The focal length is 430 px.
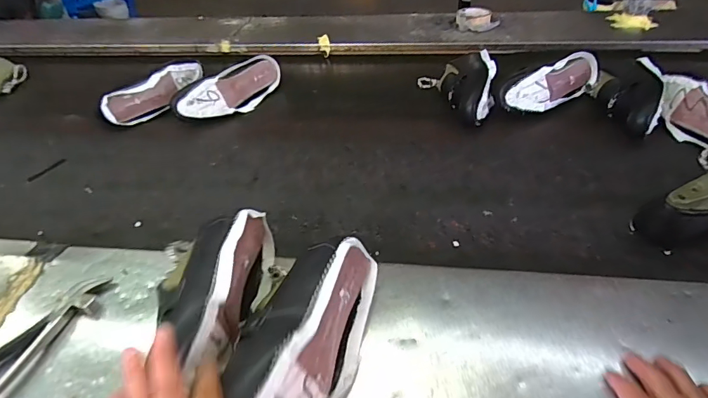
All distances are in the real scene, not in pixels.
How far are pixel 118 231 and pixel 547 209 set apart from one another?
2.081 ft

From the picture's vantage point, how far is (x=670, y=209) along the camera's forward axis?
1.736ft

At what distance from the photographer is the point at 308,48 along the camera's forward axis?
1090 millimetres

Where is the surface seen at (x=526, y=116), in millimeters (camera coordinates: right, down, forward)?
(327, -157, 816)

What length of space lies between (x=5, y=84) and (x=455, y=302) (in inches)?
47.22

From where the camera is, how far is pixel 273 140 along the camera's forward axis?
2.694 feet

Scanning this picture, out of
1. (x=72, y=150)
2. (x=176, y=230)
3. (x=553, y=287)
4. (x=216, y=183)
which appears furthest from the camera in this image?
(x=72, y=150)

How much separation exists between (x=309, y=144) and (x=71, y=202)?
0.407 metres

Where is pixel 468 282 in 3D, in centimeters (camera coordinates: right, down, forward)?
(13.0, 9.4, 49.2)

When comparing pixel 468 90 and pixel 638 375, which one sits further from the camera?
pixel 468 90

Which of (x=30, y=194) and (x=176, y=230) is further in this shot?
(x=30, y=194)

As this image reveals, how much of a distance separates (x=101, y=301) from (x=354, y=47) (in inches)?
31.41

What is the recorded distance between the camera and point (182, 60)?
0.978m

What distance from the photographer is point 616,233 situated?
0.586 m

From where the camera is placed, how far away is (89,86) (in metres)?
1.062

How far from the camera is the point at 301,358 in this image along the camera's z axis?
1.207 ft

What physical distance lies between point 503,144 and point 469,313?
37.4cm

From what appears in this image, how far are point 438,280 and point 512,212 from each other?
0.202 m

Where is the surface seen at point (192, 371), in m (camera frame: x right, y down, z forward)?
(-0.133, 0.142, 0.361)

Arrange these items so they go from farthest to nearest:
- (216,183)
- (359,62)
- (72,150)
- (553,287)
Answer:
1. (359,62)
2. (72,150)
3. (216,183)
4. (553,287)

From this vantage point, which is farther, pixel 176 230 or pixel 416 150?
pixel 416 150

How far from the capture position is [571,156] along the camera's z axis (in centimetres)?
71.1

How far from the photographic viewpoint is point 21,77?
1086mm
